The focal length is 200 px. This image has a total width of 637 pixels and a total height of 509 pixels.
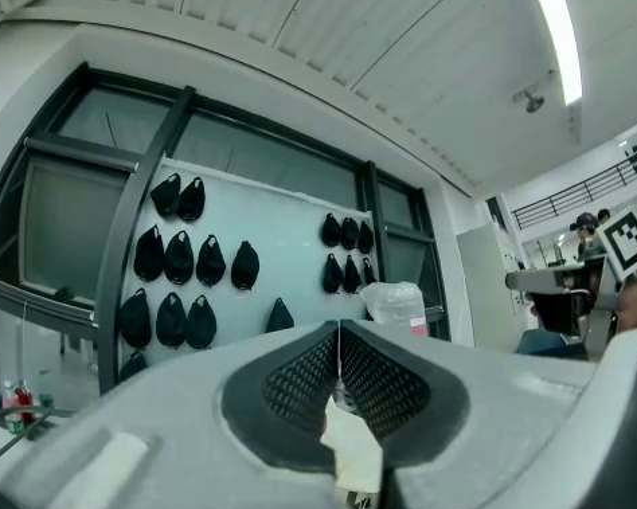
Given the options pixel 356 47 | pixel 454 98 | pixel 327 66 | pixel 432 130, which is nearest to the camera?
pixel 356 47

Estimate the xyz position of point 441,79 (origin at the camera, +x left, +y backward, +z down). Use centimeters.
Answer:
(-104.3, -115.2, -147.2)

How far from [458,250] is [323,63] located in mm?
2244

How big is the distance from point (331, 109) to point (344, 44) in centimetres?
51.0

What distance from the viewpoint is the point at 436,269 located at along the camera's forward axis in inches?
83.07

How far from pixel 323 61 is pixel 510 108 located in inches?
79.36

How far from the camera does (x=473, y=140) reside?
1.790 m

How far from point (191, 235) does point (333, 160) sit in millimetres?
1394

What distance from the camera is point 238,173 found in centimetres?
133.3

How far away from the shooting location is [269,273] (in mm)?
1233

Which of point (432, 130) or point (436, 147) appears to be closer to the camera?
point (432, 130)

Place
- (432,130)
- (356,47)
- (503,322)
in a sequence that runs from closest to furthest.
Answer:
(356,47) → (503,322) → (432,130)

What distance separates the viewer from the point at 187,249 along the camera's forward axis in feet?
3.218

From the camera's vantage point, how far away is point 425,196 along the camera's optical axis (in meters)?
2.322

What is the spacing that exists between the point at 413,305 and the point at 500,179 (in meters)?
3.244

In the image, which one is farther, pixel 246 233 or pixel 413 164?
pixel 413 164

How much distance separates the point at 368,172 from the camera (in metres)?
1.849

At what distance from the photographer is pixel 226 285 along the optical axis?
1.097 metres

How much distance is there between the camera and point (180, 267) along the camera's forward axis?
92.9 cm

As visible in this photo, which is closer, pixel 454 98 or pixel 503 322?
pixel 454 98

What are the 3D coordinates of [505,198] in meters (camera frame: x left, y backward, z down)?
(-7.032, -5.605, -1.870)

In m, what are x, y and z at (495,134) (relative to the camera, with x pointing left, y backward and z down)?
(-2.125, -1.638, -1.371)

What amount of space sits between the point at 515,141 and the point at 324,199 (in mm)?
2647
